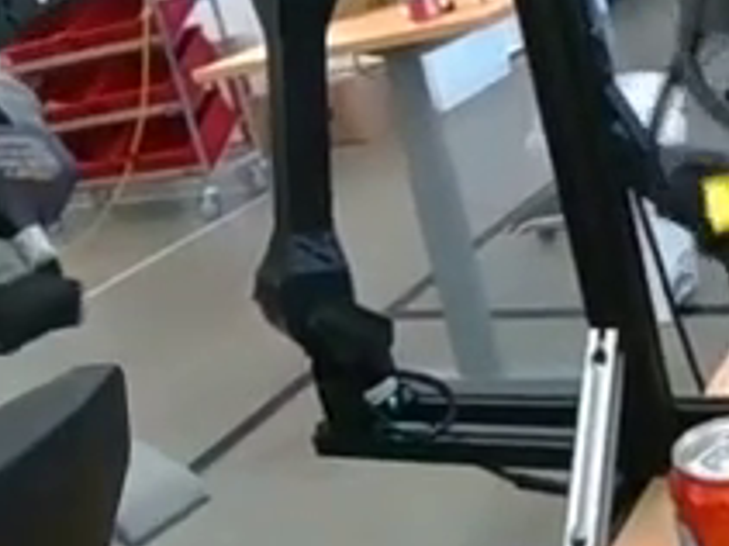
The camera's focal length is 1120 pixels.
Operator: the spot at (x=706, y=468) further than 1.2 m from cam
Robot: No.
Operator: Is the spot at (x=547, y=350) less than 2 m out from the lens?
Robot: No.
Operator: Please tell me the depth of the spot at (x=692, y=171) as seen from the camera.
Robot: About 0.41 m.
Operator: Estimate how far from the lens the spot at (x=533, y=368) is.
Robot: About 2.90 m.
